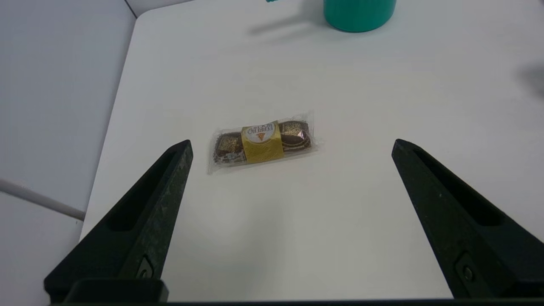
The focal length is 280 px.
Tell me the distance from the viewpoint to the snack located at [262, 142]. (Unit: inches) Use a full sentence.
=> By my estimate, the snack located at [262, 142] is 11.7 inches from the camera.
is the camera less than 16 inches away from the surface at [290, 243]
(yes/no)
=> Yes.
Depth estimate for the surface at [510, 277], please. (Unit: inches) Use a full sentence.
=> The camera depth at the surface at [510, 277] is 2.5 inches.
